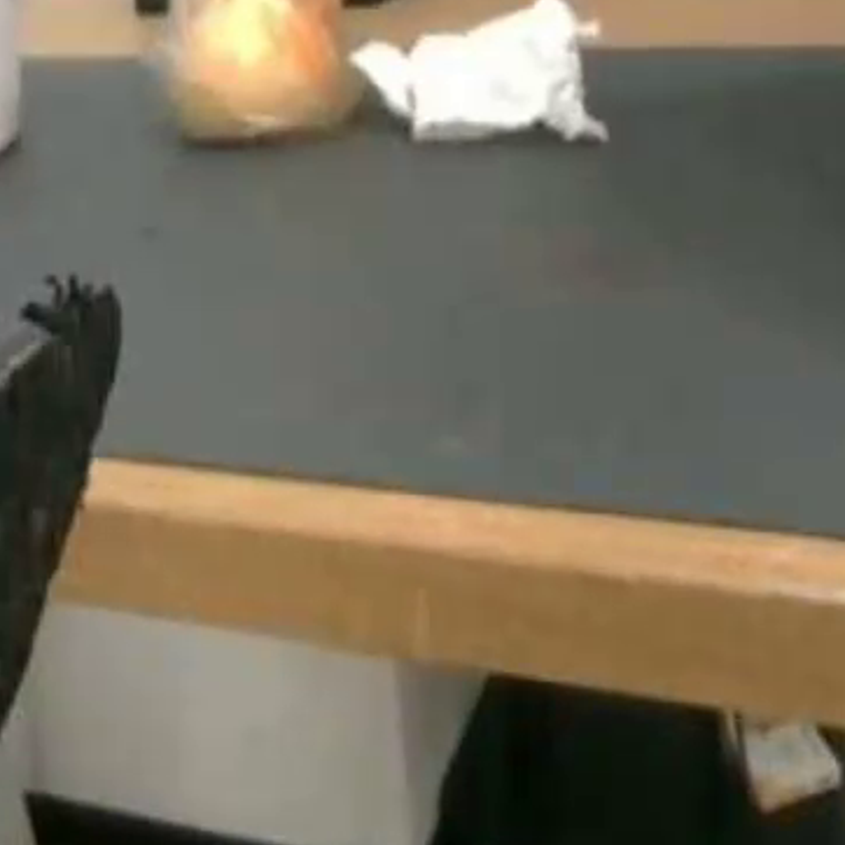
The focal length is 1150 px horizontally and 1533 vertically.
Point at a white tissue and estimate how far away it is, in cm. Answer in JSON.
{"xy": [503, 78], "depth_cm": 48.1}
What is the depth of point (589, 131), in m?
0.472
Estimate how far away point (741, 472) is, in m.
0.252
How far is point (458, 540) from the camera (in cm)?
24.2
